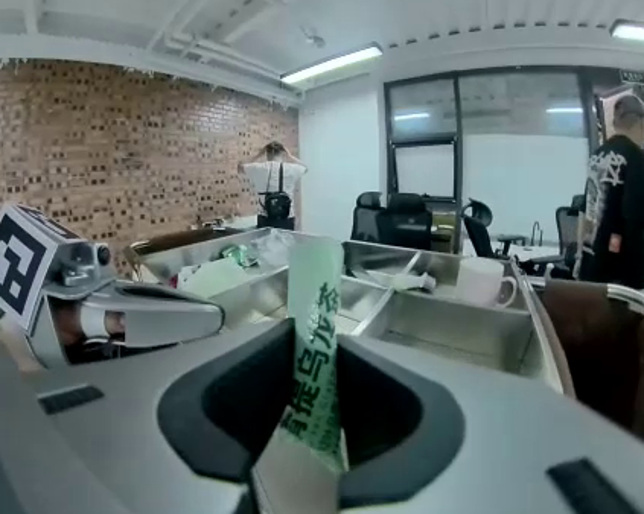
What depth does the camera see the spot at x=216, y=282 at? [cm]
42
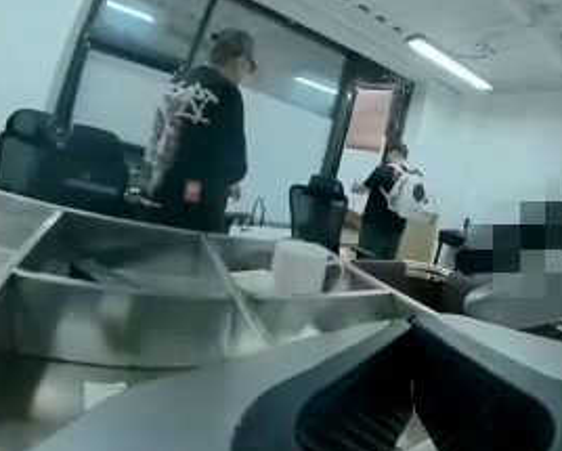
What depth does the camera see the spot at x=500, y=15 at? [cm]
173
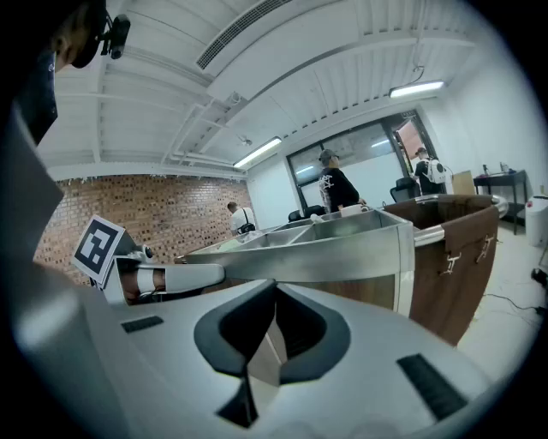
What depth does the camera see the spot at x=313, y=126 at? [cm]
237
